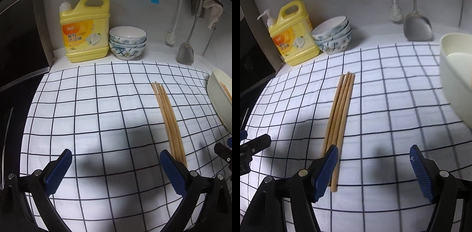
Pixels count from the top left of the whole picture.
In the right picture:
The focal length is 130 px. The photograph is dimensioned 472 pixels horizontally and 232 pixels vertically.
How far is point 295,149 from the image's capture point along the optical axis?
215 mm

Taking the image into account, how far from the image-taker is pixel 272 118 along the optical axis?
28.5 cm

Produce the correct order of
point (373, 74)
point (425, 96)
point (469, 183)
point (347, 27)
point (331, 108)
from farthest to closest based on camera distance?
point (347, 27) > point (373, 74) > point (331, 108) > point (425, 96) > point (469, 183)

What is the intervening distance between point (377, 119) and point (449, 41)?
0.247 meters

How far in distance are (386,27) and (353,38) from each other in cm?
12.5

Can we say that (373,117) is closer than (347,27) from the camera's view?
Yes

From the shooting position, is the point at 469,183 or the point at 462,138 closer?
the point at 469,183

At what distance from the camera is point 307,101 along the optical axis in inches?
10.89

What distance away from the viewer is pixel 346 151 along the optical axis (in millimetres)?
192

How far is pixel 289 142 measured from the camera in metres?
0.229

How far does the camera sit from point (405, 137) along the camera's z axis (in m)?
0.180

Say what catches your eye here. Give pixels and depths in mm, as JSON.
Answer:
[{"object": "tilted cream bowl", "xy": [467, 104], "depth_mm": 128}]

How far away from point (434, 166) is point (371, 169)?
107 millimetres

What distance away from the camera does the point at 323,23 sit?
0.335 m

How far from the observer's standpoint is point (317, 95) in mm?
277

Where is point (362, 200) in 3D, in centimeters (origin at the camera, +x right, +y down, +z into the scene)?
(0.5, 11.3, 14.7)

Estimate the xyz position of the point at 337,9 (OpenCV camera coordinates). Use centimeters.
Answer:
(-7.6, -34.8, 31.8)

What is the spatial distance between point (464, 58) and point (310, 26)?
1.473ft
